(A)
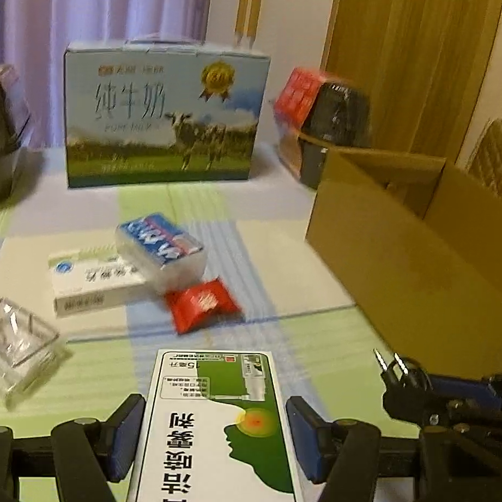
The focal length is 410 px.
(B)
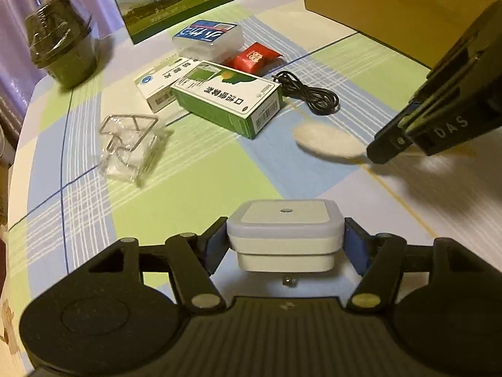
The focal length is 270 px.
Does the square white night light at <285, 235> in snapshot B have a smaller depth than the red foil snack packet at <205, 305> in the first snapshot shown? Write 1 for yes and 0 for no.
1
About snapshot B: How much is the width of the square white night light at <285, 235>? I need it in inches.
2.2 inches.
